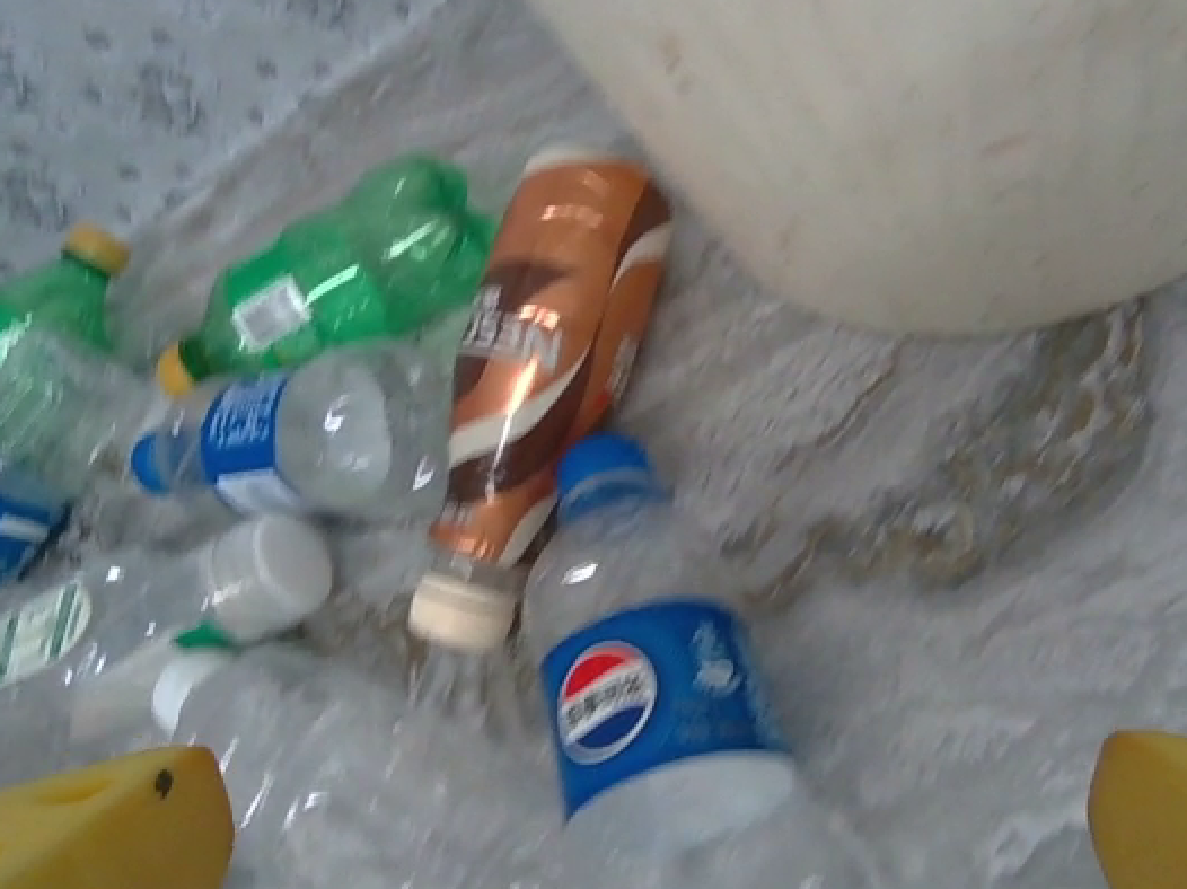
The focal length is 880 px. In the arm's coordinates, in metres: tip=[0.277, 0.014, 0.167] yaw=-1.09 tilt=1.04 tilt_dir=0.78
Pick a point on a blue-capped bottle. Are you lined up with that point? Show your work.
Blue-capped bottle: at (709, 872)
Where the gripper would land if lowered straight down: (947, 876)
Offset right in the image ≈ -0.061 m
Offset up in the image ≈ 0.004 m
Image right, in the arm's axes = (cos(yaw), sin(yaw)) = (cos(-1.09), sin(-1.09)) = (0.462, -0.887)
Image up, in the arm's axes = (-sin(yaw), cos(yaw)) = (0.887, 0.462)
Move = offset right × image right + offset up × image up = -0.061 × (0.462, -0.887) + 0.004 × (0.887, 0.462) = (-0.025, 0.056) m
Goal = tip + move = (0.277, 0.014) + (-0.025, 0.056) = (0.252, 0.070) m
Distance to move = √((-0.025)² + 0.056²) = 0.061 m
Lined up (within 0.02 m)? 0.061 ≥ 0.02, so no
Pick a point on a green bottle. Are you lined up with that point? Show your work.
Green bottle: at (373, 267)
Where the gripper would land if lowered straight down: (947, 876)
Offset right in the image ≈ -0.167 m
Offset up in the image ≈ 0.216 m
Image right, in the arm's axes = (cos(yaw), sin(yaw)) = (cos(-1.09), sin(-1.09)) = (0.462, -0.887)
Image up, in the arm's axes = (-sin(yaw), cos(yaw)) = (0.887, 0.462)
Move = offset right × image right + offset up × image up = -0.167 × (0.462, -0.887) + 0.216 × (0.887, 0.462) = (0.114, 0.248) m
Goal = tip + move = (0.277, 0.014) + (0.114, 0.248) = (0.391, 0.262) m
Distance to move = √(0.114² + 0.248²) = 0.273 m
Lined up (within 0.02 m)? 0.273 ≥ 0.02, so no
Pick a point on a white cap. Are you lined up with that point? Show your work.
White cap: at (269, 567)
Where the gripper would land if lowered straight down: (947, 876)
Offset right in the image ≈ -0.201 m
Offset up in the image ≈ 0.103 m
Image right, in the arm's axes = (cos(yaw), sin(yaw)) = (cos(-1.09), sin(-1.09)) = (0.462, -0.887)
Image up, in the arm's axes = (-sin(yaw), cos(yaw)) = (0.887, 0.462)
Move = offset right × image right + offset up × image up = -0.201 × (0.462, -0.887) + 0.103 × (0.887, 0.462) = (-0.002, 0.226) m
Goal = tip + move = (0.277, 0.014) + (-0.002, 0.226) = (0.275, 0.240) m
Distance to move = √((-0.002)² + 0.226²) = 0.226 m
Lined up (within 0.02 m)? 0.226 ≥ 0.02, so no
